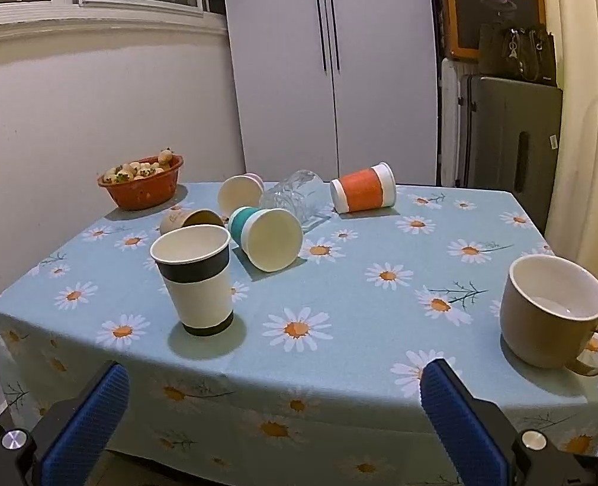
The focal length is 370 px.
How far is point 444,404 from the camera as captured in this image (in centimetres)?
9.2

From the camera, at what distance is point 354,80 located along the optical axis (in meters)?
1.612

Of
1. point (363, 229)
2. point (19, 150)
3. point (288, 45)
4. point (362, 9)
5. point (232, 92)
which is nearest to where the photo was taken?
point (363, 229)

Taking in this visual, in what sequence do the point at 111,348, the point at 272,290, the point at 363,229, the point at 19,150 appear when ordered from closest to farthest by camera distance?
the point at 111,348
the point at 272,290
the point at 363,229
the point at 19,150

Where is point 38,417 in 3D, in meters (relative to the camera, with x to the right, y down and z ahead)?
(-0.406, 0.270, 0.411)

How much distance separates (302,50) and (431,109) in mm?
677

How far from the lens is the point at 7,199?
653 millimetres

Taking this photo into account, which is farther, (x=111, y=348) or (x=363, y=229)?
(x=363, y=229)

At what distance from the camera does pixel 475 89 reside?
1.106 meters

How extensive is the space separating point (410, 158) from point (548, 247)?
1371mm

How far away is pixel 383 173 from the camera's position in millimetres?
547

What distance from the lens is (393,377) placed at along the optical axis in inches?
10.94

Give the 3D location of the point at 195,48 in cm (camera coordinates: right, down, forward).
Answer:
(-44.2, -87.3, 140.3)

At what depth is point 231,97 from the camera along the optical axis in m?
1.800

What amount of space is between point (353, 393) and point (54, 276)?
0.467 m

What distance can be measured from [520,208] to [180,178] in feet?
4.071

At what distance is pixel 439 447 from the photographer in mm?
262

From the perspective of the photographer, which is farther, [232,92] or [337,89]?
[232,92]

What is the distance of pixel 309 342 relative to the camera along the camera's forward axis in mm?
325

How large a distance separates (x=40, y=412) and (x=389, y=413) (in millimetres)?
516

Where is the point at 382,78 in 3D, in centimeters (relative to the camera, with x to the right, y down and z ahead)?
(40.3, -78.2, 157.5)

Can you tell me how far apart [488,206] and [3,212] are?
1023mm

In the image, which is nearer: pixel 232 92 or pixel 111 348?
pixel 111 348
